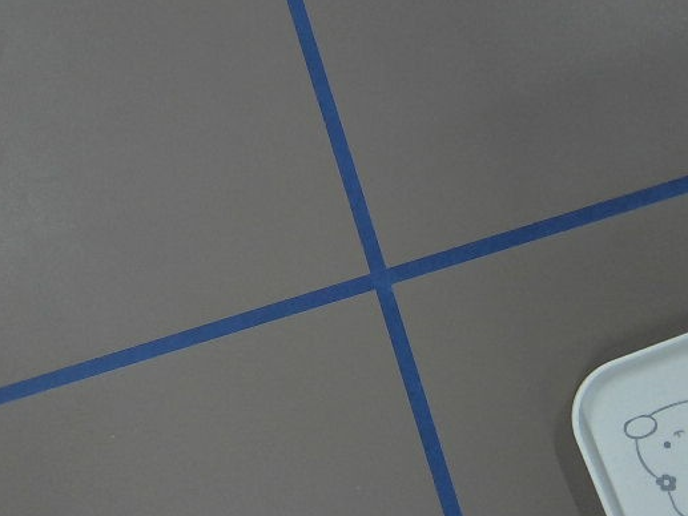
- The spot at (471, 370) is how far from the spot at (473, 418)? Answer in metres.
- Around 0.027 m.
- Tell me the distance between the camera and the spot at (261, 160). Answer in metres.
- Looks like 0.384 m.
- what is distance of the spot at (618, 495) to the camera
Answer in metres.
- It's roughly 0.340 m from the lens.
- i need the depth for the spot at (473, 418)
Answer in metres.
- I'd say 0.353 m.
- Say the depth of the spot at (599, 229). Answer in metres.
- 0.363 m.
